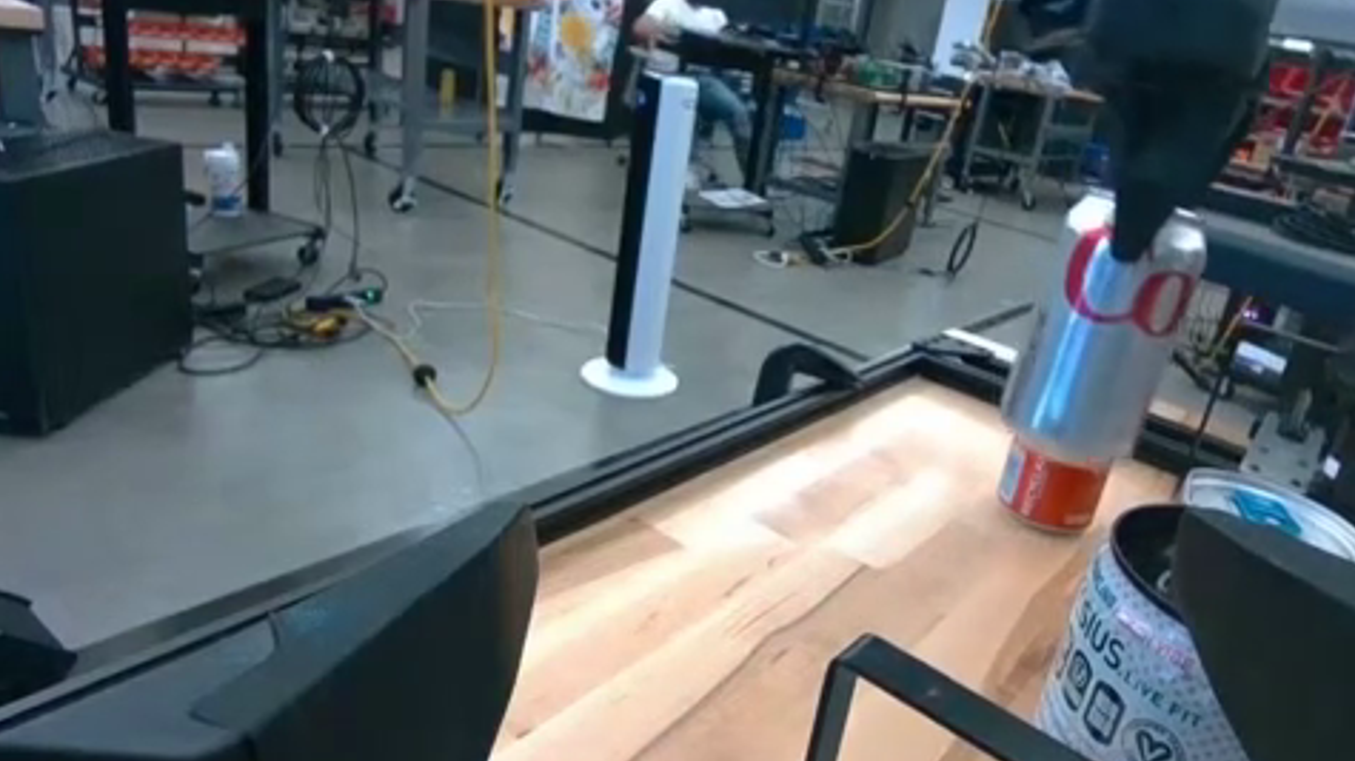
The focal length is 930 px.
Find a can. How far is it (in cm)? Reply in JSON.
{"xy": [1048, 488], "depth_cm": 60.9}
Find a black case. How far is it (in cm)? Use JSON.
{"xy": [35, 220], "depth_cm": 176.4}
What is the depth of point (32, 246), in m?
1.764
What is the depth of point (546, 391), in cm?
245.6
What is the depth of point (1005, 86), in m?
4.717
